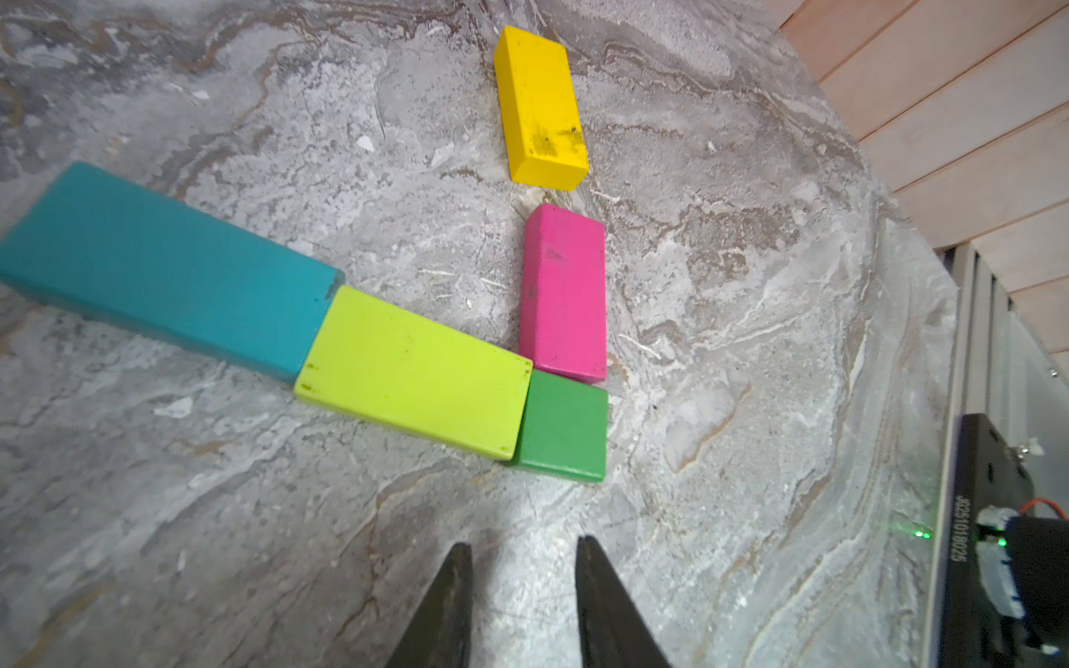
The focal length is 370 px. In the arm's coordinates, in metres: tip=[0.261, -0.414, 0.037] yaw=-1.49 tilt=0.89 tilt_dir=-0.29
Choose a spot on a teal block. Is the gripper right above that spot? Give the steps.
Teal block: at (109, 251)
Spot straight below the gripper: (496, 542)
Gap right in the picture: about -0.097 m
Gap up in the picture: about 0.060 m
Picture right, in the arm's axes = (cos(yaw), sin(yaw)) = (cos(-1.49), sin(-1.49)) = (0.081, -0.997)
Picture up, in the arm's axes = (-sin(yaw), cos(yaw)) = (0.997, 0.081)
Move = gap right * picture right + gap up * picture up = -0.097 * (0.081, -0.997) + 0.060 * (0.997, 0.081) = (0.052, 0.102) m
Target = tip + move = (0.261, -0.414) + (0.052, 0.102) = (0.313, -0.312) m
Length of the move = sqrt(0.052^2 + 0.102^2) = 0.114 m
Lined up (within 0.02 m)? 0.114 >= 0.02, so no
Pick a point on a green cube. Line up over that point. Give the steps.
Green cube: at (565, 411)
Spot straight below the gripper: (496, 542)
Gap right in the picture: about 0.016 m
Gap up in the picture: about 0.036 m
Picture right, in the arm's axes = (cos(yaw), sin(yaw)) = (cos(-1.49), sin(-1.49)) = (0.081, -0.997)
Picture up, in the arm's axes = (-sin(yaw), cos(yaw)) = (0.997, 0.081)
Move = gap right * picture right + gap up * picture up = 0.016 * (0.081, -0.997) + 0.036 * (0.997, 0.081) = (0.037, -0.013) m
Target = tip + move = (0.261, -0.414) + (0.037, -0.013) = (0.298, -0.427) m
Length of the move = sqrt(0.037^2 + (-0.013)^2) = 0.039 m
Lined up before the move (within 0.02 m)? 0.039 >= 0.02, so no
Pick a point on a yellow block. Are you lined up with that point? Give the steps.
Yellow block: at (540, 112)
Spot straight below the gripper: (496, 542)
Gap right in the picture: about 0.008 m
Gap up in the picture: about 0.145 m
Picture right, in the arm's axes = (cos(yaw), sin(yaw)) = (cos(-1.49), sin(-1.49)) = (0.081, -0.997)
Picture up, in the arm's axes = (-sin(yaw), cos(yaw)) = (0.997, 0.081)
Move = gap right * picture right + gap up * picture up = 0.008 * (0.081, -0.997) + 0.145 * (0.997, 0.081) = (0.145, 0.004) m
Target = tip + move = (0.261, -0.414) + (0.145, 0.004) = (0.406, -0.410) m
Length of the move = sqrt(0.145^2 + 0.004^2) = 0.145 m
Lined up (within 0.02 m)? 0.145 >= 0.02, so no
